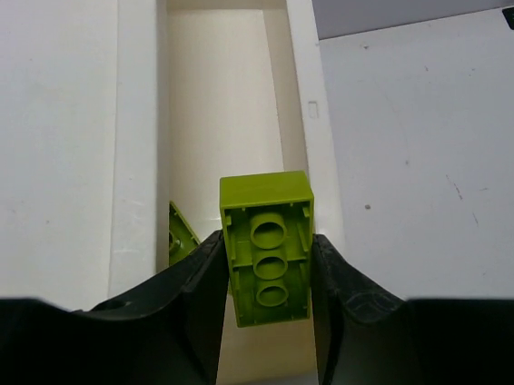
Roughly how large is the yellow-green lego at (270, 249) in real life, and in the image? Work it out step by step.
Real size ~ 6.0 cm
Endpoints: (264, 174), (277, 322)
Size in pixels = sqrt((277 - 264)**2 + (322 - 174)**2) = 149 px
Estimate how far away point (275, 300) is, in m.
0.139
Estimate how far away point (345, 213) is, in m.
0.394
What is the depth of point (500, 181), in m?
0.421
